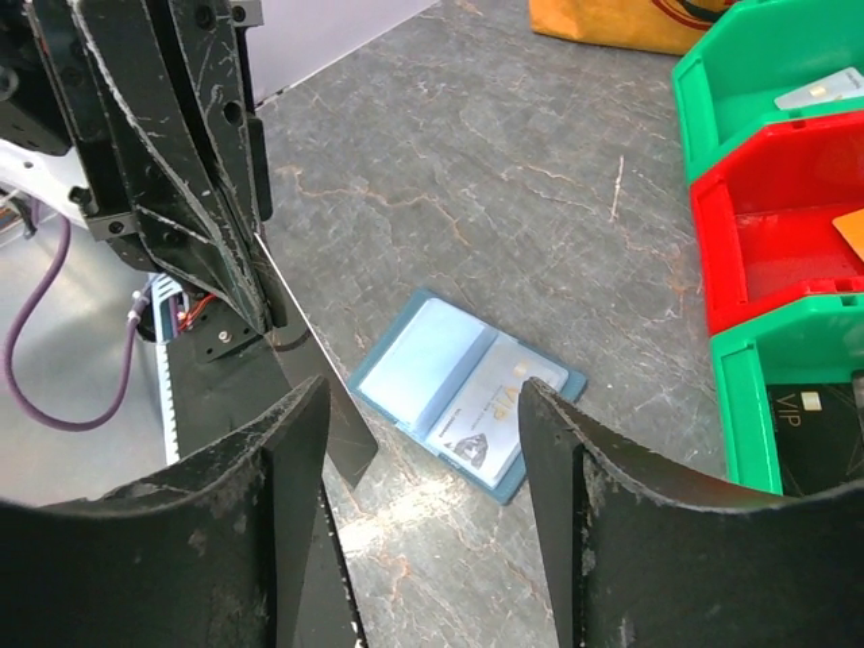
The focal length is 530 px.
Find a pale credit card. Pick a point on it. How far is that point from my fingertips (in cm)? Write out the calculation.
Where the fingertips would meet: at (422, 388), depth ≈ 14.9 cm
Pale credit card: at (475, 432), depth ≈ 36.8 cm
Ahead = object depth − fingertip depth = 36.8 − 14.9 = 21.9 cm
Right of the fingertips ≈ 3.4 cm
Down from the fingertips ≈ 5.7 cm
Distance = √(ahead² + right² + down²) = √(21.9² + 3.4² + 5.7²) = 22.9 cm
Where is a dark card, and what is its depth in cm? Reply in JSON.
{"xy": [817, 425], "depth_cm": 30.7}
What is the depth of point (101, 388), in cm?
51.3
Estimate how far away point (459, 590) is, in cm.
33.4
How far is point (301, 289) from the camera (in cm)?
49.2
